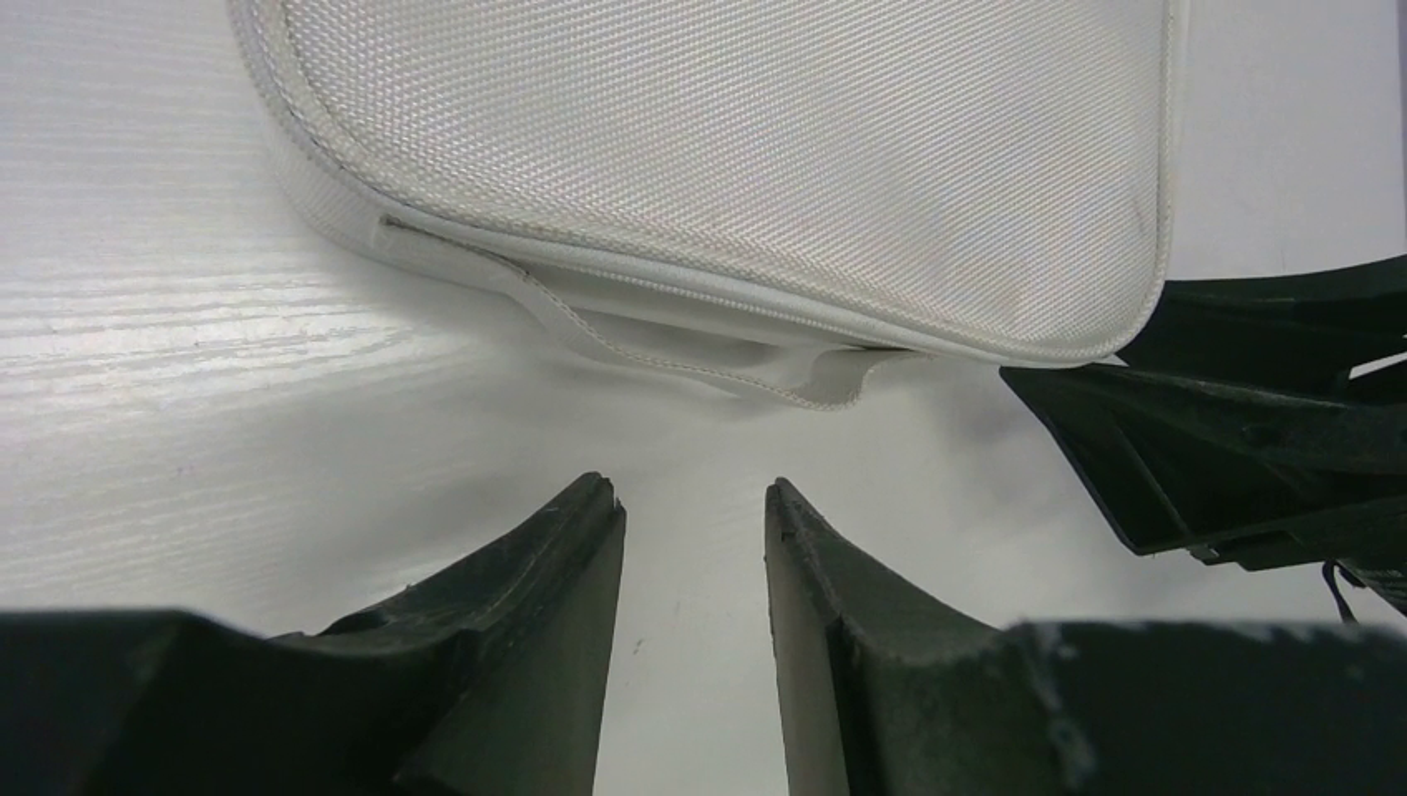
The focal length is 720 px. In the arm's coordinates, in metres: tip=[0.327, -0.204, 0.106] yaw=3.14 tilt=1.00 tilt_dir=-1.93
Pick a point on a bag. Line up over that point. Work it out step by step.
Bag: pixel (847, 174)
Going straight down, the gripper lands at: (552, 456)
Error right in the image ~ 0.046 m
Error up in the image ~ 0.072 m
Image right, in the arm's axes = (cos(yaw), sin(yaw)) = (cos(3.14), sin(3.14)) = (-1.000, 0.002)
Image up, in the arm's axes = (-sin(yaw), cos(yaw)) = (-0.002, -1.000)
Move = error right * image right + error up * image up = 0.046 * (-1.000, 0.002) + 0.072 * (-0.002, -1.000) = (-0.046, -0.072) m
Target = tip + move = (0.327, -0.204) + (-0.046, -0.072) = (0.281, -0.276) m
Distance to move = sqrt((-0.046)**2 + (-0.072)**2) = 0.085 m
Lined up already (within 0.02 m)? 0.085 >= 0.02, so no
